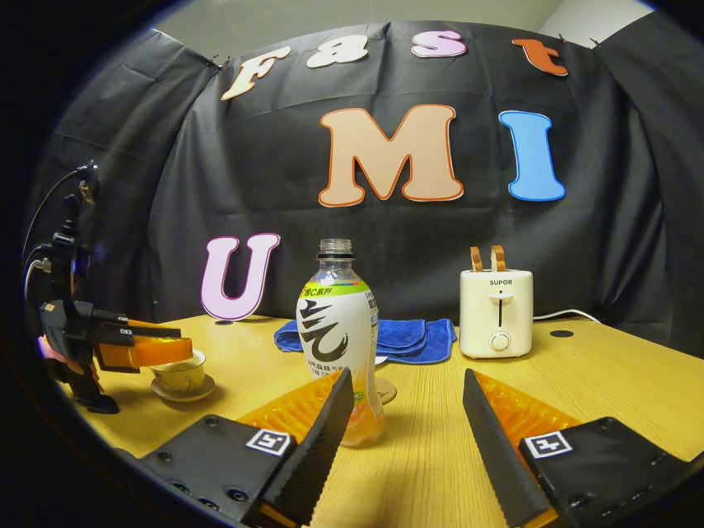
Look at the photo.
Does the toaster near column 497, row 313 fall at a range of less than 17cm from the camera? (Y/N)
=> N
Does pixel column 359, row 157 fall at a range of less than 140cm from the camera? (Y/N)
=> Y
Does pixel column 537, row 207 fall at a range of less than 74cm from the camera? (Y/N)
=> Y
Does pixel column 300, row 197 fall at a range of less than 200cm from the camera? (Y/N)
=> Y
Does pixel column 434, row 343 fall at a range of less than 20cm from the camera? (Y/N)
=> N
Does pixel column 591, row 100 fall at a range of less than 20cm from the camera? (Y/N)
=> N
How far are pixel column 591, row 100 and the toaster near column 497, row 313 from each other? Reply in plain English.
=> Roughly 82.2cm in a straight line.
